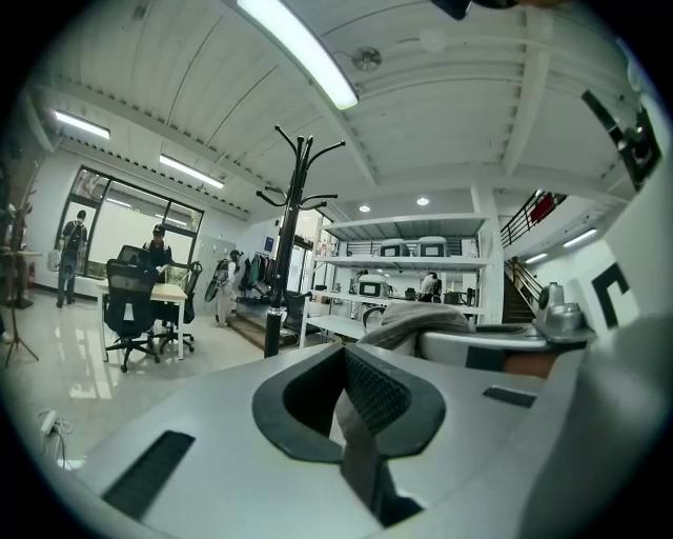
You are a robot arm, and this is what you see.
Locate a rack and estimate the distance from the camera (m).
<284, 242>, 0.52 metres
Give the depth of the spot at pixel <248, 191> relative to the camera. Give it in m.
2.92 metres.
